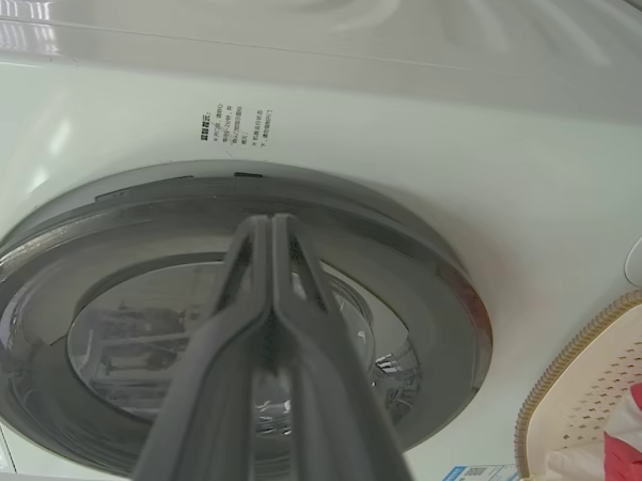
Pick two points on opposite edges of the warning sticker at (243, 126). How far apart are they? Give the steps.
True size: about 5.1 cm
Edge pixels: (200, 120), (271, 130)
Size in the image = sqrt((271 - 200)^2 + (130 - 120)^2) = 72 px
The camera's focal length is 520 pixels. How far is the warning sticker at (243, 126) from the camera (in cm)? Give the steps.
Depth = focal length * true size / size in the image = 520 * 5.1 / 72 = 36.8 cm
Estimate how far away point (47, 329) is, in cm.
48.5
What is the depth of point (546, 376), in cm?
54.4
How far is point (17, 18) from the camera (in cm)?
38.6
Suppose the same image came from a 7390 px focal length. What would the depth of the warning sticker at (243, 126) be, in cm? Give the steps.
Depth = focal length * true size / size in the image = 7390 * 5.1 / 72 = 523.5 cm
